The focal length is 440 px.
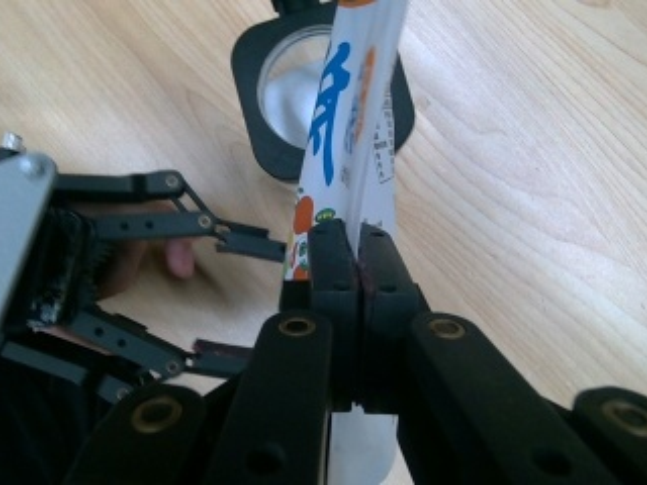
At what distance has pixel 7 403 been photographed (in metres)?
0.294

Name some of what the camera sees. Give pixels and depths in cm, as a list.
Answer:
- pouch (344, 132): 13.9 cm

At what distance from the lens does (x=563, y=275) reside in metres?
0.267

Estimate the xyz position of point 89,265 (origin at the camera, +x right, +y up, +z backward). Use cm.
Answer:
(-9.7, -1.0, -17.8)

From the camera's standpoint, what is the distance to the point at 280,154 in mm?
196

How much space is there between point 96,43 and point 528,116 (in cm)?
28.2

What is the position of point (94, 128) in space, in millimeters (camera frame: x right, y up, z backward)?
(-153, 76, -286)

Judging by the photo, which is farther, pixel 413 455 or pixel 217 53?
pixel 217 53

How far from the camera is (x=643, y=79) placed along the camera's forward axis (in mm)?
265

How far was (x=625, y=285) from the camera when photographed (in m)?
0.265

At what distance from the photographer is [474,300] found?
270 mm

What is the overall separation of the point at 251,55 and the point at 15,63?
0.672 ft

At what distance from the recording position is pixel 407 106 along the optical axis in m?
0.193

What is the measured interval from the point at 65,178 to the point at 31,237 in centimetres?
5.1

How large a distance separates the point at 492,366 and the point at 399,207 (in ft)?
0.702

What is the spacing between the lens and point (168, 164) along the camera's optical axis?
0.283m

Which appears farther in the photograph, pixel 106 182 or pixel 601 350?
pixel 601 350

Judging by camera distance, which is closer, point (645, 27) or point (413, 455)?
point (413, 455)
